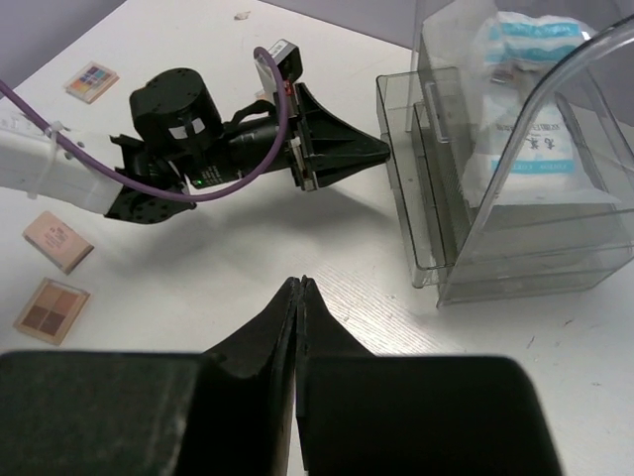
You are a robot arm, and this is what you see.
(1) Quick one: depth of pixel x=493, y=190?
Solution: Depth: 223mm.
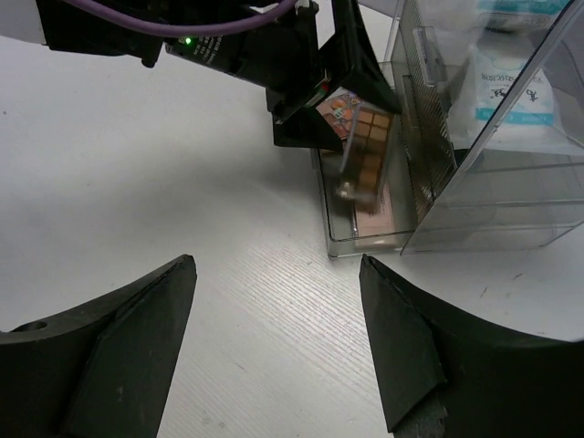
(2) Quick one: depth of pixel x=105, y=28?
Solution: Depth: 237mm.
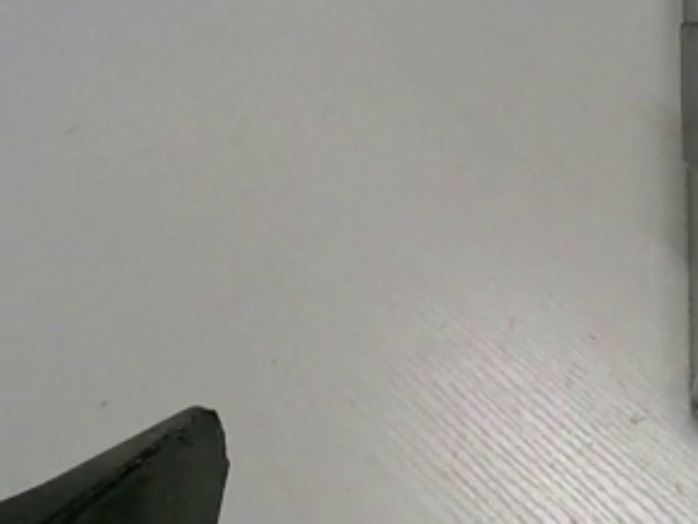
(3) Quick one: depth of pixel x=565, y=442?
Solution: Depth: 363mm.
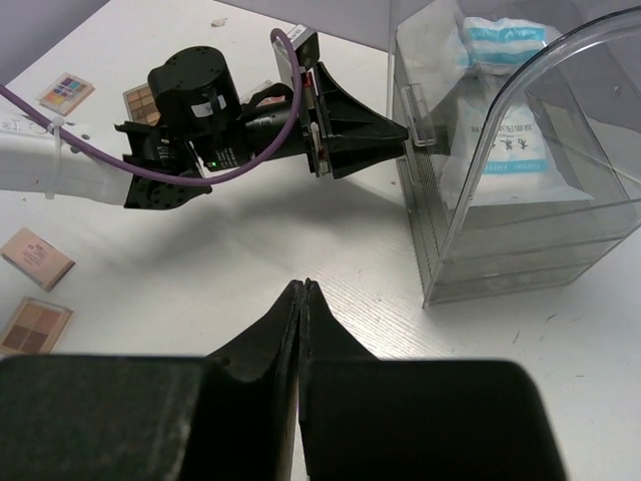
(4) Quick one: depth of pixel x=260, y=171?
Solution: Depth: 541mm.
